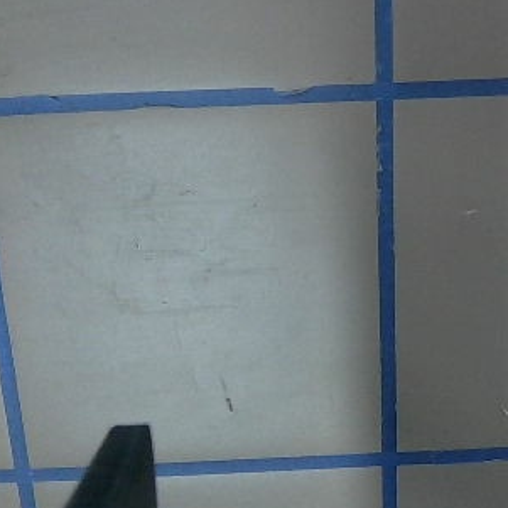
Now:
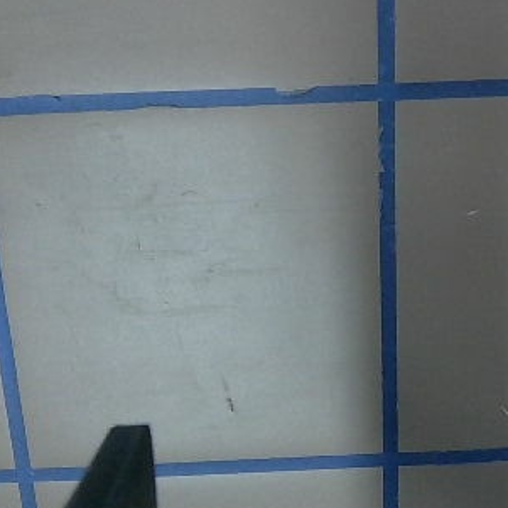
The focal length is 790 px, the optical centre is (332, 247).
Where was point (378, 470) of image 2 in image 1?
[377, 469]
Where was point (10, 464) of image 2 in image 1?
[9, 465]
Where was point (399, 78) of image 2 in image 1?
[397, 77]
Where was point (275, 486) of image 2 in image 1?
[275, 486]
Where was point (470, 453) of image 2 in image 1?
[469, 452]
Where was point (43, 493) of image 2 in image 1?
[42, 493]
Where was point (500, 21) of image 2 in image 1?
[498, 20]
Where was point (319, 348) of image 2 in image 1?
[318, 348]
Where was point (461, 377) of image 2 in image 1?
[460, 376]
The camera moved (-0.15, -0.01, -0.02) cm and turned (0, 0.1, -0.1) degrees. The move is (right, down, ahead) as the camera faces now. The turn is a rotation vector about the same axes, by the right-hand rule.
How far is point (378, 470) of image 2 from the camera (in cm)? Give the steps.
Match in image 1: (377, 469)
Lens distortion: small
With the camera's turn undone = (377, 469) rotated by (0, -0.1, 0.1) degrees = (375, 469)
Shift in x = 375 - 378 = -3 px, too small to triangulate
Depth by eye ≈ 52.0 cm
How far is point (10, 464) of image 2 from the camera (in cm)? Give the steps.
Match in image 1: (9, 465)
Lens distortion: small
With the camera's turn undone = (9, 465) rotated by (0, -0.1, 0.1) degrees = (7, 465)
Shift in x = 7 - 10 = -3 px, too small to triangulate
Depth by eye ≈ 51.3 cm
